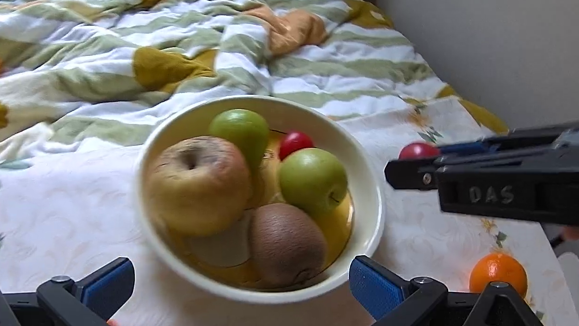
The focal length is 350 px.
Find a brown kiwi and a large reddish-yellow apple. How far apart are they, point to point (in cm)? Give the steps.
Brown kiwi: pixel (286, 242), depth ≈ 22.1 cm
Large reddish-yellow apple: pixel (198, 186), depth ≈ 21.5 cm
Offset across the image ≈ 6.6 cm
Depth offset = 22.1 - 21.5 = 0.6 cm
Total distance = sqrt(offset across the image^2 + depth offset^2) = sqrt(6.6^2 + 0.6^2) = 6.6 cm
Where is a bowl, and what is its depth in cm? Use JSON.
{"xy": [284, 115], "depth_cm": 32.6}
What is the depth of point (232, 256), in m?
0.252
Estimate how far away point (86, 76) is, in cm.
61.2
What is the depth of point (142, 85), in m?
0.634
